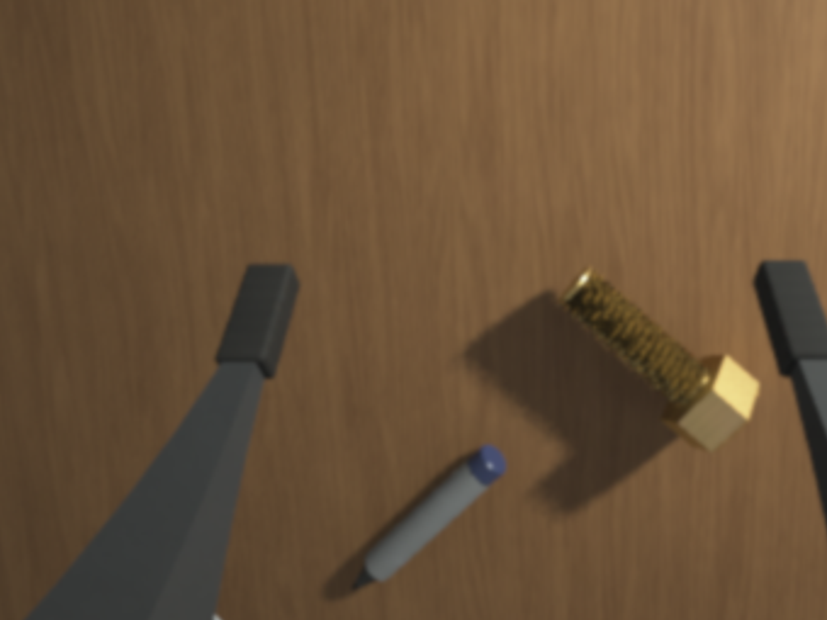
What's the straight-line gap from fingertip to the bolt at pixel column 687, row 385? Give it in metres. Roughly 0.144 m.
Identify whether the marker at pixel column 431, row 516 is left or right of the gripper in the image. Left, no doubt.
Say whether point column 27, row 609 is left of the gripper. yes
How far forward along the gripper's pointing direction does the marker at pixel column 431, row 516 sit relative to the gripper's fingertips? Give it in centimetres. Roughly 2.3 cm.
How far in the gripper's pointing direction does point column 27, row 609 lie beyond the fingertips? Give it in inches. 0.5 in ahead.
